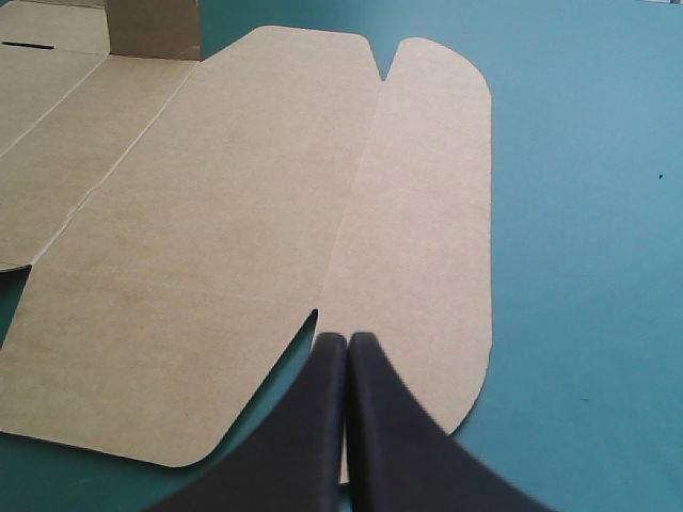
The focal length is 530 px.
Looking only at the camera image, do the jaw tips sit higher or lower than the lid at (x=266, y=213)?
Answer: The jaw tips are lower in the camera image.
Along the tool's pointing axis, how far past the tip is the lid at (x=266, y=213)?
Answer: 245 millimetres in the pointing direction.
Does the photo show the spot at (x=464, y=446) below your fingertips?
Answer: Yes.
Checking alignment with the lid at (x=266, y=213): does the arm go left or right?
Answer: Going by the photo, left.
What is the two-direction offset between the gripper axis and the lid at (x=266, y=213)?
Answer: It's 54 millimetres to the left and 46 millimetres down.
